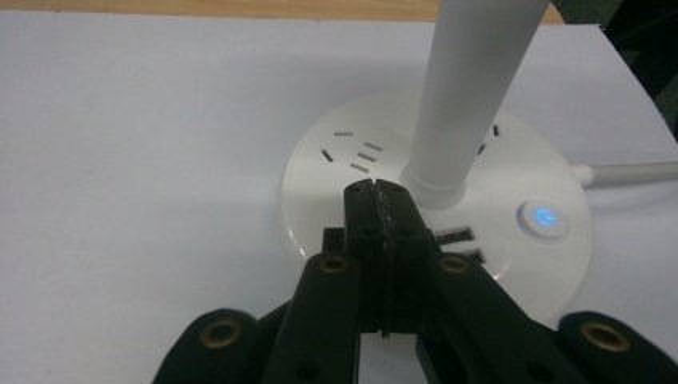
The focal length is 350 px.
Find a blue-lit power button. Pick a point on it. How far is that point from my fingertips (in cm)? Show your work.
Where the fingertips would meet: at (365, 212), depth ≈ 11.2 cm
Blue-lit power button: at (542, 220), depth ≈ 12.3 cm
Forward = object depth - fingertip depth = 12.3 - 11.2 = 1.1 cm
Right of the fingertips ≈ 6.4 cm
Down from the fingertips ≈ 0.4 cm
Distance = √(forward² + right² + down²) = √(1.1² + 6.4² + 0.4²) = 6.5 cm
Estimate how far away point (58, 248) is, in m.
0.15
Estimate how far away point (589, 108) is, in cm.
20.2
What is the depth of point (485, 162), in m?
0.14
